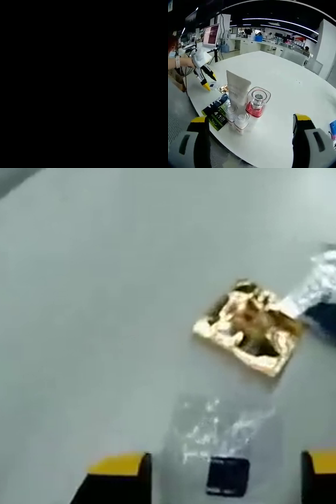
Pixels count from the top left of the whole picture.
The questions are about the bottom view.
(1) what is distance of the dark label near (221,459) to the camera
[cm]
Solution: Its depth is about 11.7 cm.
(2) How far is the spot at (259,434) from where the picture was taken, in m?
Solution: Maybe 0.119 m.
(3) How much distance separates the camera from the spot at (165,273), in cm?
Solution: 19.7 cm or so.
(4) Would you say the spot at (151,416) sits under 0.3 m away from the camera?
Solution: yes
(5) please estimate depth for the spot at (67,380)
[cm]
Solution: About 16.3 cm.
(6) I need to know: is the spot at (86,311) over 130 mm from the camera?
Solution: yes
